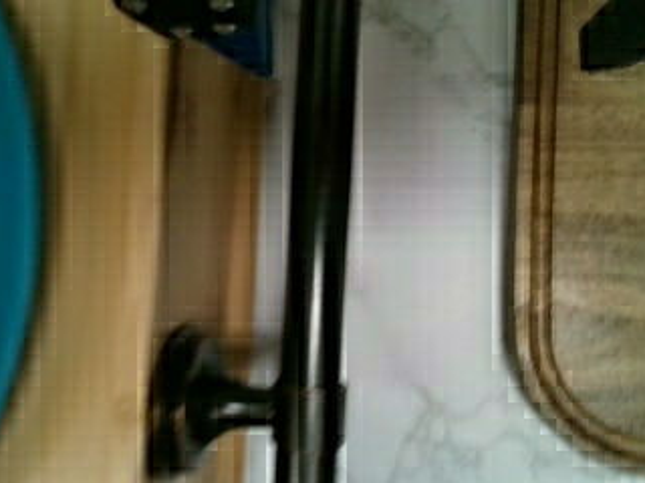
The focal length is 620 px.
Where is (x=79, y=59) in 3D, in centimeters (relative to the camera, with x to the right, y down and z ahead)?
(-7.0, -5.3, 17.7)

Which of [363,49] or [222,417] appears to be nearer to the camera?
[222,417]

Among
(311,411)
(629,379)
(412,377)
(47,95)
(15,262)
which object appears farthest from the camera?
(412,377)

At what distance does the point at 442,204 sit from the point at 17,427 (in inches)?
7.70

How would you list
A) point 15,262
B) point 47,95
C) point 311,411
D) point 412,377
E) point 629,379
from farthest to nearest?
point 412,377, point 629,379, point 311,411, point 47,95, point 15,262

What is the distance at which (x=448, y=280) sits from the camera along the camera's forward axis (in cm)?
28.8

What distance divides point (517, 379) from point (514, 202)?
0.259 feet

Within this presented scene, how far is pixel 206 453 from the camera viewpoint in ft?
0.700

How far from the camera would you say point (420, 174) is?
29.1cm

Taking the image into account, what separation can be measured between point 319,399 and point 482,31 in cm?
18.6

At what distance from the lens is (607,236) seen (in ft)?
0.872

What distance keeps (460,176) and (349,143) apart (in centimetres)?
9.4

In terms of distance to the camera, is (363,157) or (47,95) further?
(363,157)

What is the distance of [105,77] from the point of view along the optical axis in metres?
0.176

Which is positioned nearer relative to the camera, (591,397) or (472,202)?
(591,397)

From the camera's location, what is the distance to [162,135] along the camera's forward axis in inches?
6.92

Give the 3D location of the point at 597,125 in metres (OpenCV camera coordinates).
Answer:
(0.116, -0.049, 0.268)

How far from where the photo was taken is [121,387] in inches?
6.72

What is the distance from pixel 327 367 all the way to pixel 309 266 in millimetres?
34

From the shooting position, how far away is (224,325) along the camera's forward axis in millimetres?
272

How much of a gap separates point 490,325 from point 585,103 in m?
0.104

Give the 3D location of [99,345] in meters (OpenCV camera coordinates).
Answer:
(-0.062, 0.029, 0.172)

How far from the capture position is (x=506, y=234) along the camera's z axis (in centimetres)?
28.4
